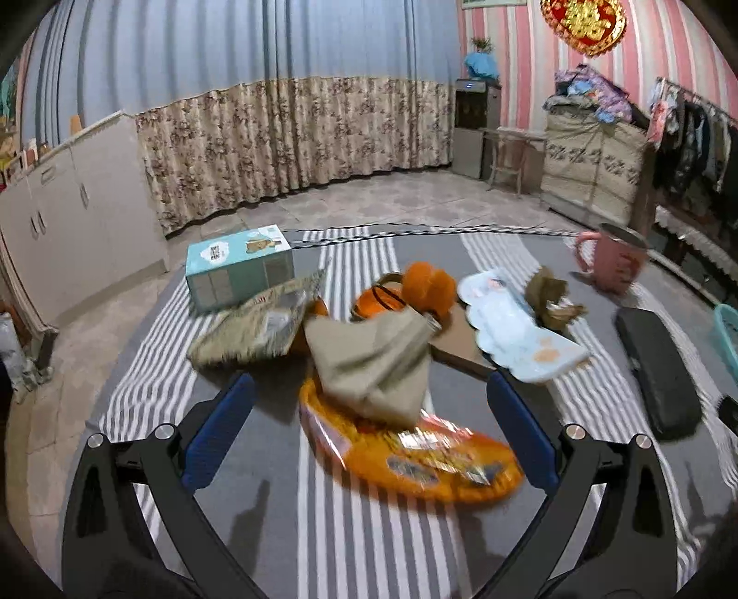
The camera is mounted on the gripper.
the depth at the orange wrapper at column 415, row 454? Give it in centimetres.
=> 14
is pixel column 231, row 163 nearer to camera compared to pixel column 600, row 300
Answer yes or no.
=> no
Depth estimate for pixel column 273, row 221, please. Give it in centimetres.
=> 171
How far is it from the orange wrapper at column 415, row 454 over to pixel column 600, row 300? Give it in centimetres.
=> 28
How far does pixel column 253, row 241 lie from the point of view of this shot? Give it in centimetres.
=> 27
Find which of pixel column 229, row 512 and pixel column 307, row 430 lies farther from the camera.
=> pixel column 307, row 430
How far apart are pixel column 307, row 430 and pixel column 253, row 241 in real space, point to point? Give it in centimetres.
=> 20
How far into the scene is pixel column 424, row 208, counting from the camera? Give it in centimetres.
=> 179
